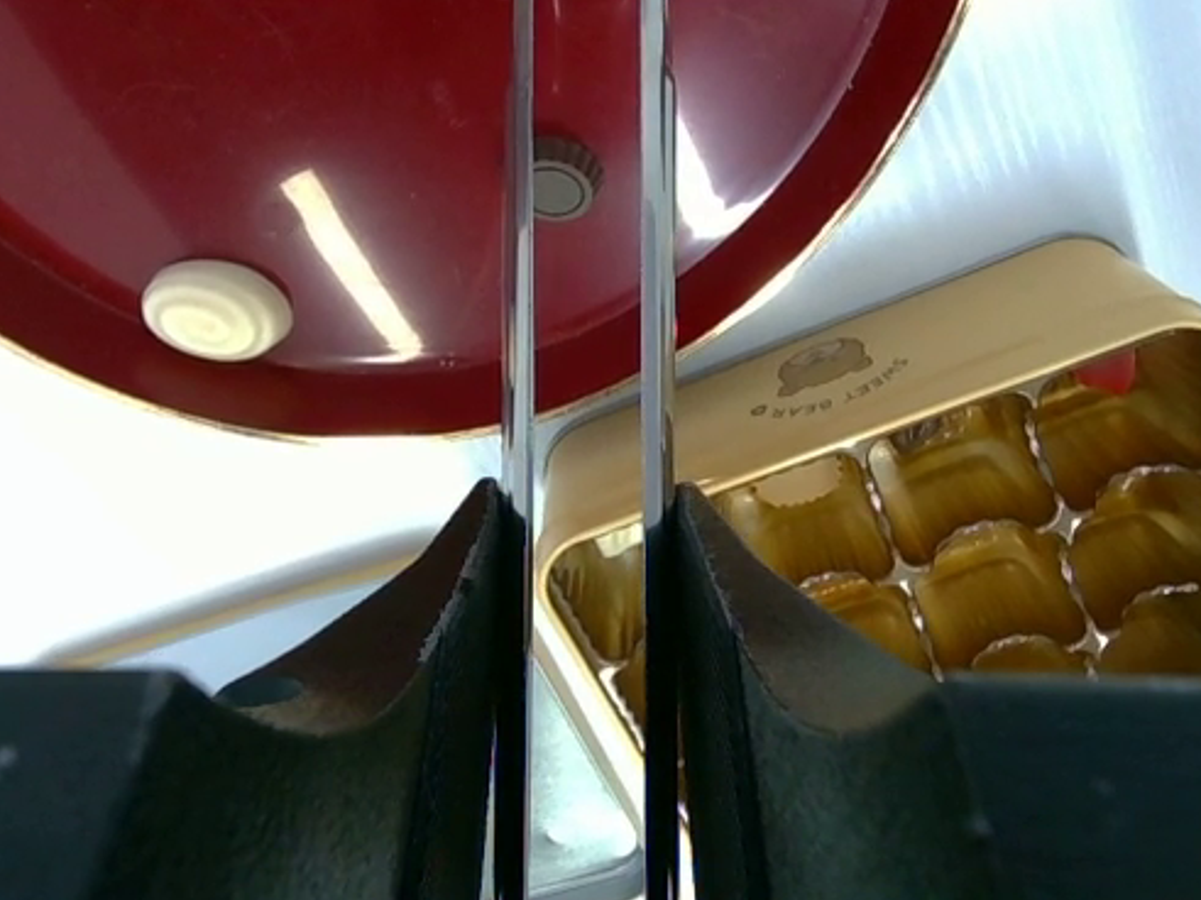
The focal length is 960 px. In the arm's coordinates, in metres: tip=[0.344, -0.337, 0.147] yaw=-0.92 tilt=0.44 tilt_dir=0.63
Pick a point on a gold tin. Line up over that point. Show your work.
Gold tin: pixel (1001, 470)
Where the gripper would land: (585, 256)
Error right in the image ≈ 0.113 m
Error up in the image ≈ -0.052 m
Image right, in the arm's axes = (cos(yaw), sin(yaw)) = (cos(-0.92), sin(-0.92)) = (0.606, -0.796)
Image up, in the arm's axes = (-sin(yaw), cos(yaw)) = (0.796, 0.606)
Move = error right × image right + error up × image up = 0.113 × (0.606, -0.796) + (-0.052) × (0.796, 0.606) = (0.027, -0.121) m
New position = tip + move = (0.344, -0.337) + (0.027, -0.121) = (0.371, -0.458) m
Distance to move = √(0.027² + (-0.121)²) = 0.124 m
Already lined up (within 0.02 m)? 0.124 ≥ 0.02, so no
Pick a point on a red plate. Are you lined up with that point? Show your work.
Red plate: pixel (108, 30)
Where the gripper would land: (585, 256)
Error right in the image ≈ -0.118 m
Error up in the image ≈ 0.058 m
Image right, in the arm's axes = (cos(yaw), sin(yaw)) = (cos(-0.92), sin(-0.92)) = (0.606, -0.796)
Image up, in the arm's axes = (-sin(yaw), cos(yaw)) = (0.796, 0.606)
Move = error right × image right + error up × image up = -0.118 × (0.606, -0.796) + 0.058 × (0.796, 0.606) = (-0.025, 0.129) m
New position = tip + move = (0.344, -0.337) + (-0.025, 0.129) = (0.319, -0.208) m
Distance to move = √((-0.025)² + 0.129²) = 0.131 m
Lined up (within 0.02 m)? 0.131 ≥ 0.02, so no
